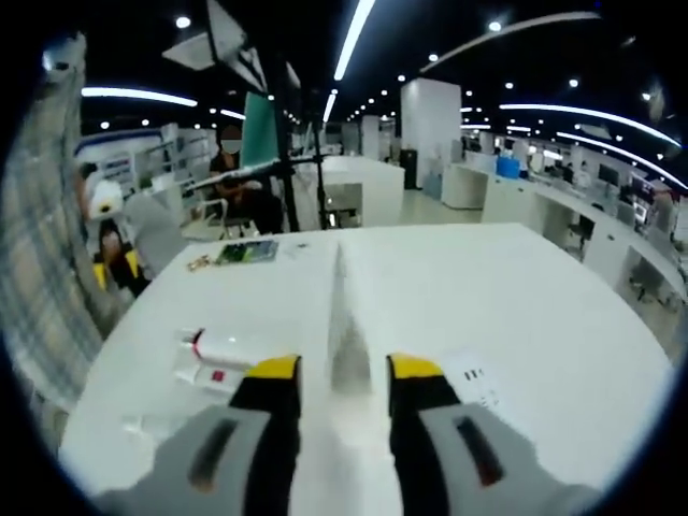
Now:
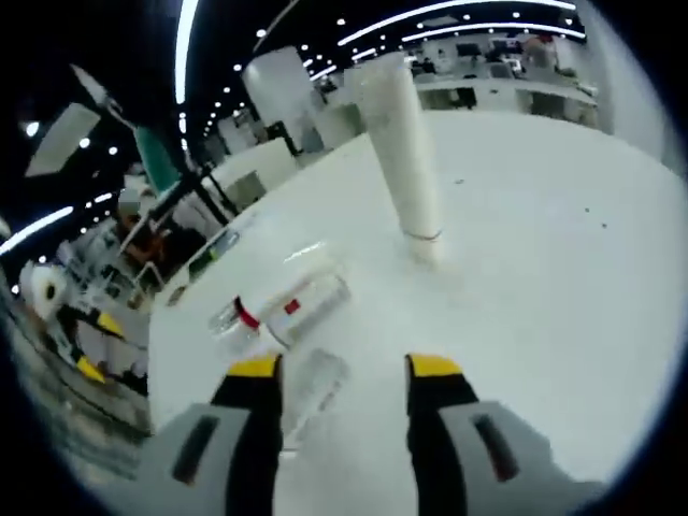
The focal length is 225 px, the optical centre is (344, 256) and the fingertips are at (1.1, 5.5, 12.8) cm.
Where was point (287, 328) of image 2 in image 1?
[203, 385]
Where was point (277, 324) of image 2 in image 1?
[203, 376]
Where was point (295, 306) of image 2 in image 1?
[219, 377]
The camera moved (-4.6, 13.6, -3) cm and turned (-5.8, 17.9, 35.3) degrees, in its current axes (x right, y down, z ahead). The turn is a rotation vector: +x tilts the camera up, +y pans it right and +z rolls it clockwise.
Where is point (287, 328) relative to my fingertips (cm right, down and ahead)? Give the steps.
Same point in image 1: (203, 385)
Lens distortion: too large to triangulate
Depth by eye ≈ 18.6 cm
Right of the camera ≈ -5.0 cm
Down from the camera ≈ 6.3 cm
From the fingertips = (right, down, depth) - fingertips = (-5.0, 6.3, 18.6) - (1.1, 5.5, 12.8) = (-6.1, 0.8, 5.8) cm
Between the fingers? no
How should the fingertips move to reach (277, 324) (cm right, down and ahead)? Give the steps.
Same point in image 1: (203, 376)
Lens distortion: too large to triangulate
Depth by eye ≈ 18.9 cm
Right of the camera ≈ -5.9 cm
Down from the camera ≈ 6.1 cm
From the fingertips = (right, down, depth) - fingertips = (-5.9, 6.1, 18.9) - (1.1, 5.5, 12.8) = (-7.0, 0.6, 6.1) cm
Between the fingers? no
